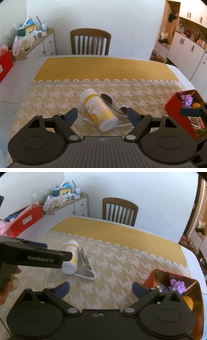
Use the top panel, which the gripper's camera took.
> Which one's nearer, the cluttered white sideboard near column 39, row 42 or the point at column 44, row 74?
the point at column 44, row 74
> Which is nearer in depth, the point at column 78, row 117 or the wooden chair near column 90, row 41?
the point at column 78, row 117
> How far are the wooden chair near column 90, row 41 and the point at column 153, row 141 from each other?
roughly 43.0 in
> Check whether the distance from the camera to the point at column 153, row 141 is below 1 in.
no
> Compare the depth of the point at column 106, row 42 and the point at column 29, row 124; which is closer to the camera?
the point at column 29, row 124
> In this picture, how far from the camera is the point at column 92, row 113?
roughly 7.9 in
> How far is the point at column 137, row 60 from me, looking through this camera?
roughly 18.2 in
> How far would I have to move to get from the cluttered white sideboard near column 39, row 42 to the point at column 106, row 42 in a straight line?
roughly 25.3 in
